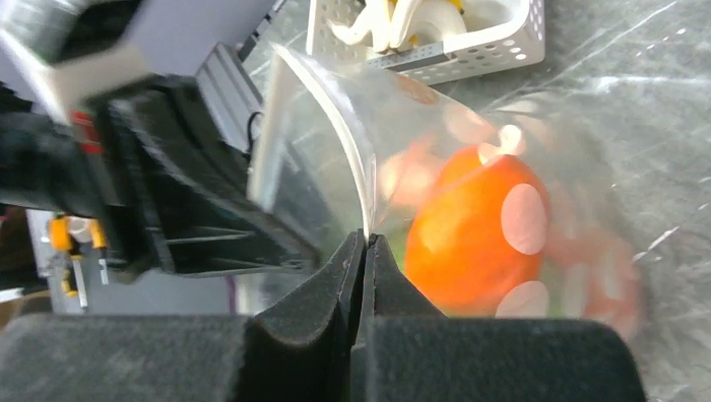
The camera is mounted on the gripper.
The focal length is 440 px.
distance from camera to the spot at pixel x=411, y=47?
351 millimetres
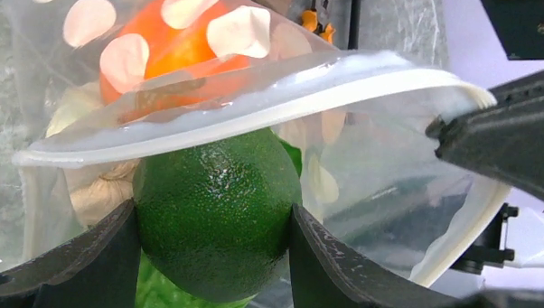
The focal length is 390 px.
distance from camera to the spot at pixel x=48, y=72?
273 millimetres
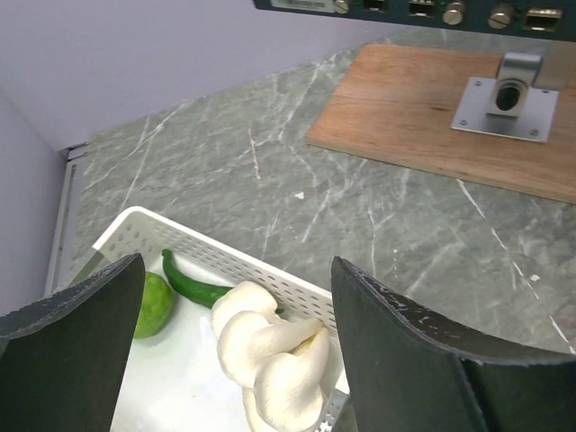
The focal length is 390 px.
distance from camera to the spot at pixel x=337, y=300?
137 millimetres
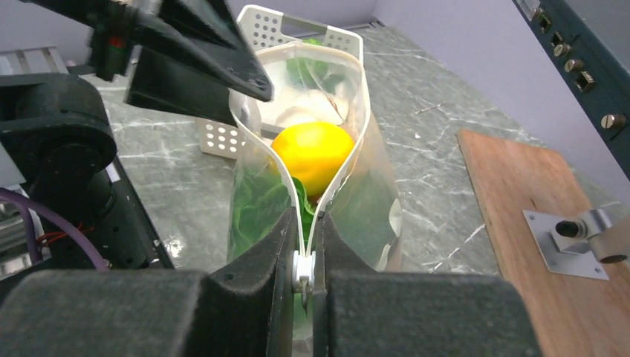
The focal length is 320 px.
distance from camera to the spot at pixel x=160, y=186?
386 millimetres
